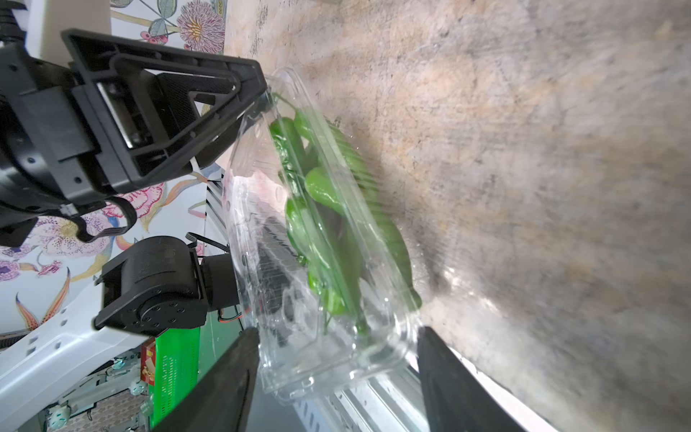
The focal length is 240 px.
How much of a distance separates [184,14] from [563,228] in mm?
627

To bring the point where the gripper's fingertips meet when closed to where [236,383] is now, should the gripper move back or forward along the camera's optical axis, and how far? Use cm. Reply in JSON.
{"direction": "back", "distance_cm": 2.0}

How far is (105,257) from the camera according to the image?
492 millimetres

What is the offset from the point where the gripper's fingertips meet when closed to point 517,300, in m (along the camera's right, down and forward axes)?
(0.081, -0.011, 0.014)

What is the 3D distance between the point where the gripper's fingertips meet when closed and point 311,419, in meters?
0.20

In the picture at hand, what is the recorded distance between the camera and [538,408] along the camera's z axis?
10.4 centimetres

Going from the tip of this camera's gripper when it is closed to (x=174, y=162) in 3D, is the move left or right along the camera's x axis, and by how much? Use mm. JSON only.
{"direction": "left", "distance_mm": 77}

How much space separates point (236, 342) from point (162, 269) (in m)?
0.21

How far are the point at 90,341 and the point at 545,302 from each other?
33.3 cm

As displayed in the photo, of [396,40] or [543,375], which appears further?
[396,40]

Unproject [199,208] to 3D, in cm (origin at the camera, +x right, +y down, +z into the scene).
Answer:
(-32.4, 0.4, 57.2)

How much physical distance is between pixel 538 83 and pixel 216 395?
0.518ft

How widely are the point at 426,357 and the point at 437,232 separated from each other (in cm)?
6.8

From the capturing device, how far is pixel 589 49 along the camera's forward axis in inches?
3.62

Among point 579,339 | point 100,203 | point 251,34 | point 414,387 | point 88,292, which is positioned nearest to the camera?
point 579,339

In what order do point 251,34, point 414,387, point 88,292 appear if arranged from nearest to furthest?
point 414,387, point 88,292, point 251,34

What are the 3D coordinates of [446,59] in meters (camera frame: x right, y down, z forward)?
(0.060, -0.075, 0.133)

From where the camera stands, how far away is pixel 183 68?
11.4cm

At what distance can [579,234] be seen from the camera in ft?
0.31

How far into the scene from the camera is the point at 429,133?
0.14 m

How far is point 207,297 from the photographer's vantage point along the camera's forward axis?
0.27m

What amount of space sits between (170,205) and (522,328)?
0.62 meters

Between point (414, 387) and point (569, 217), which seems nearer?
point (569, 217)

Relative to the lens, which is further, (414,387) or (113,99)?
(414,387)

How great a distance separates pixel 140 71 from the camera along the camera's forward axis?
11.4 cm

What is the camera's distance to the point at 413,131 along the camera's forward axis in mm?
148

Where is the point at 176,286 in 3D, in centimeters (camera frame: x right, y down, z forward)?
(-15.6, 7.2, 23.4)
